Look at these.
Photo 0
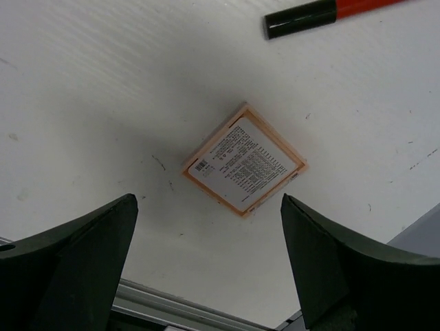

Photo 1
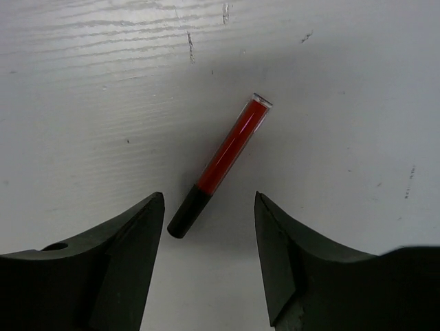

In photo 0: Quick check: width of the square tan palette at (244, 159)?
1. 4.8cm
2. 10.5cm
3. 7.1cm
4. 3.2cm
3.

